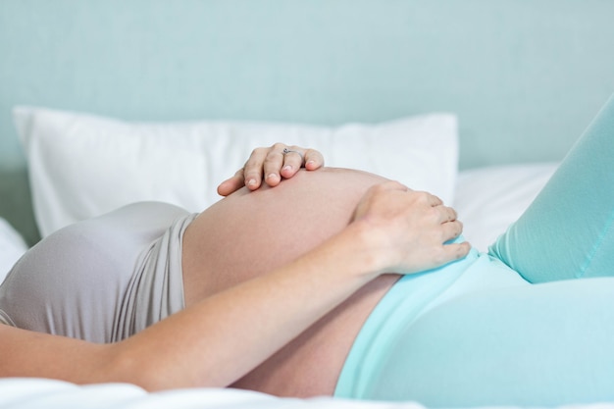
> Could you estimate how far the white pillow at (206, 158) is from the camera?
Approximately 177 cm.
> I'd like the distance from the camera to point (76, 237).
Somewhere near 127 cm.
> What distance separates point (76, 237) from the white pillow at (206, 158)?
Looks like 52 cm.
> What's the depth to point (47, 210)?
Around 179 cm.
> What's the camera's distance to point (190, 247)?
I'd say 127 cm.
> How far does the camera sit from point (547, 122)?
Approximately 204 cm.
